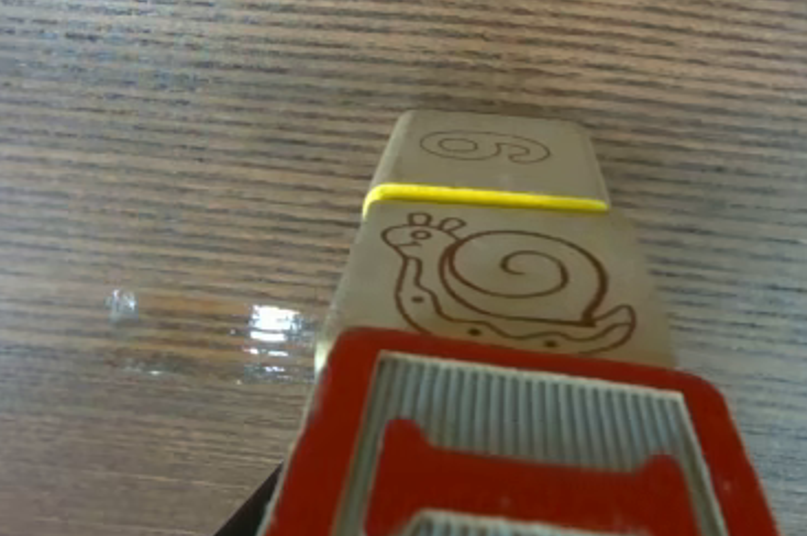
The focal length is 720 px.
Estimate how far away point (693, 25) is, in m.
0.108
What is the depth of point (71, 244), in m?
0.127
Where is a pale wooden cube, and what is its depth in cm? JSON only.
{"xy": [526, 280], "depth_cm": 7.3}
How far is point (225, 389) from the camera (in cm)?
13.8
